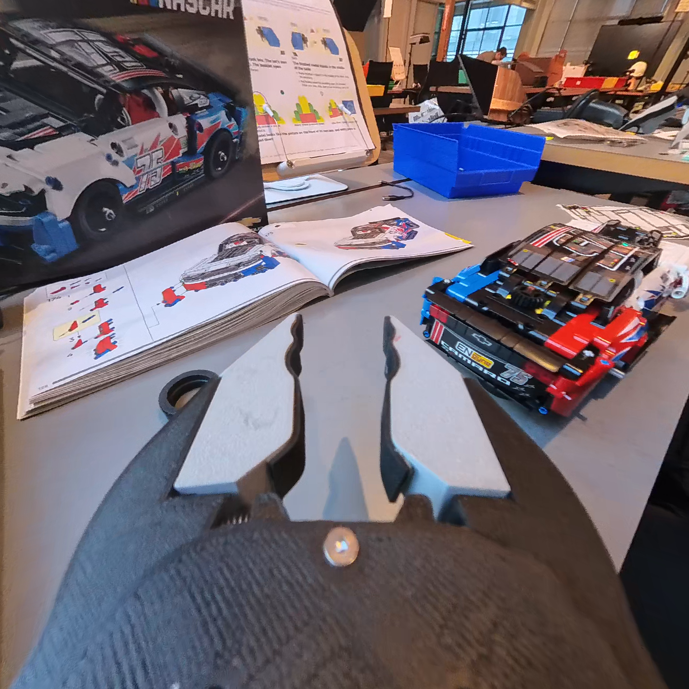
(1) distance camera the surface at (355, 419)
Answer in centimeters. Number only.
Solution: 20.9
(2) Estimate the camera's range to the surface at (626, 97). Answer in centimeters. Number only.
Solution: 401.8
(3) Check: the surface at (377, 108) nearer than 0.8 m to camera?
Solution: No
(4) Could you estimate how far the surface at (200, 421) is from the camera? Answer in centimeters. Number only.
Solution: 7.8
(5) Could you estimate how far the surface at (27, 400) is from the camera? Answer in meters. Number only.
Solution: 0.206
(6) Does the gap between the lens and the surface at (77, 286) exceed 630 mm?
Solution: No
